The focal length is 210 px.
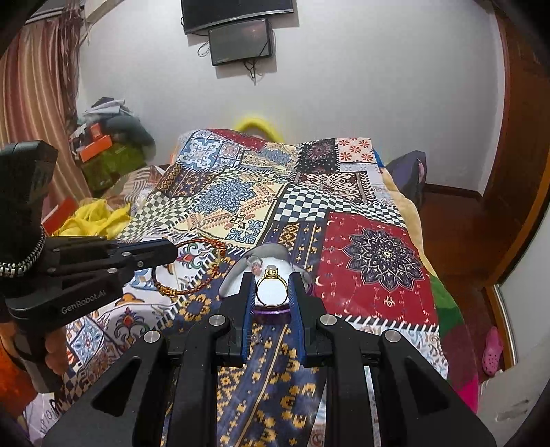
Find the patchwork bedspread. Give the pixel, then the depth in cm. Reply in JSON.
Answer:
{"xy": [375, 258], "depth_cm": 25.0}

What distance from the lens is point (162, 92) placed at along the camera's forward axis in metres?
1.252

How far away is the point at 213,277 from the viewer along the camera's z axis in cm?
27.8

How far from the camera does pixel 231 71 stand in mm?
1127

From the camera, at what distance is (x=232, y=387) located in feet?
0.502

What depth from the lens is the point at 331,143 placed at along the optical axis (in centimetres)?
71.0

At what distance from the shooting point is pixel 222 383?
157 millimetres

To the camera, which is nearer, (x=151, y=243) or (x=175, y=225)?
(x=151, y=243)

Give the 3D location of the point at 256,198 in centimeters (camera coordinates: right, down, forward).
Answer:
(-2.2, -5.5, 39.7)

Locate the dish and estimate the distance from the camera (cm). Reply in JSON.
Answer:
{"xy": [229, 279], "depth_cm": 23.4}

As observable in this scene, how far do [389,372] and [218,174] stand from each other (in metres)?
0.628

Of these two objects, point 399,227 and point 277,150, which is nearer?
point 399,227

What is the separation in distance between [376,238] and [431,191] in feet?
5.597

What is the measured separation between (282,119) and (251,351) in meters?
1.422

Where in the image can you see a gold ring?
[272,287]

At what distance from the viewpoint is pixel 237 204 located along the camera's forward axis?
15.47 inches

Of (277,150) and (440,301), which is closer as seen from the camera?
(440,301)

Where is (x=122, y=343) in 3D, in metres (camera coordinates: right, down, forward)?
(-0.160, 0.127, 0.167)

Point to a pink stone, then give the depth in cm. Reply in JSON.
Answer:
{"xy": [256, 266], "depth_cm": 25.4}

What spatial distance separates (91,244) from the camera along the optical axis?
0.433ft

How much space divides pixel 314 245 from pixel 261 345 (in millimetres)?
158

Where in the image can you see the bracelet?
(187, 291)
